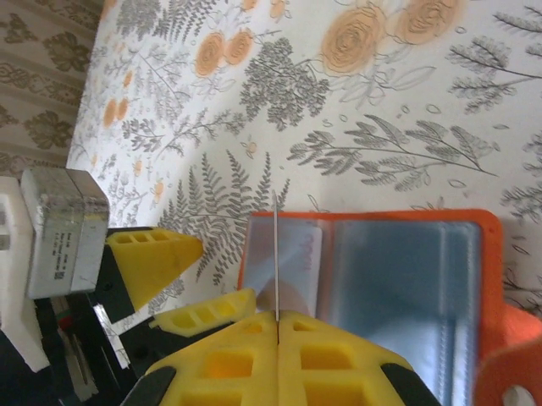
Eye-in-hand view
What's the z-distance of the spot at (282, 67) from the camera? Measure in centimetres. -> About 22 cm.
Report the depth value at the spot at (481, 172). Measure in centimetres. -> About 13 cm.
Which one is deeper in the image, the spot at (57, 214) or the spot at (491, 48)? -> The spot at (491, 48).
